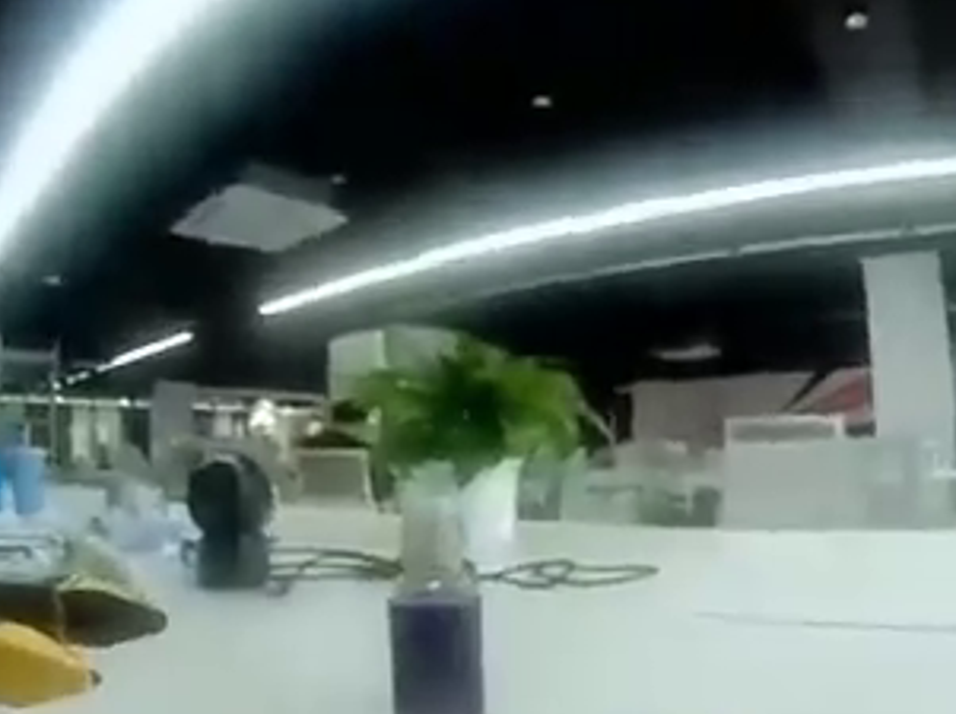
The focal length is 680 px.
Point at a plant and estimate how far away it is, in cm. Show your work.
Pixel: (481, 407)
Endpoints: (454, 343), (488, 468)
Size in the image = √((488 - 454)² + (468 - 343)²) = 130 px
Actual size ≈ 19.2 cm
Distance from the camera = focal length × actual size / size in the image = 680 × 19.2 / 130 = 100.4 cm
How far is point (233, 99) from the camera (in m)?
2.86
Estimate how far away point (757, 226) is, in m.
4.35
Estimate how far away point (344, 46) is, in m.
2.57
